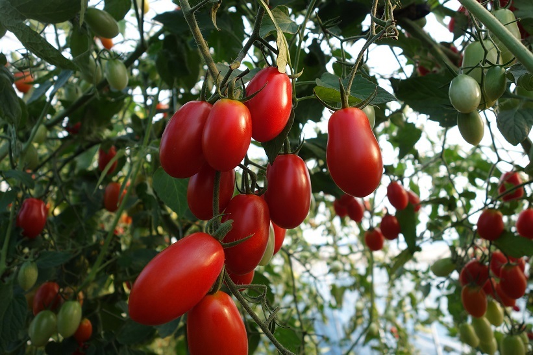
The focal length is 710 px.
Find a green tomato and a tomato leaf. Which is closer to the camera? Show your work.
Green tomato: at (269, 247), depth ≈ 33.5 cm
Tomato leaf: at (171, 191), depth ≈ 44.9 cm
Depths: 33.5 < 44.9
Closer: green tomato
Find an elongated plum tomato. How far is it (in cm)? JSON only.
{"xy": [176, 279], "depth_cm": 27.4}
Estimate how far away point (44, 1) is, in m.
0.381
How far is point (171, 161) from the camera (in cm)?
29.9
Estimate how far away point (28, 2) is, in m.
0.378
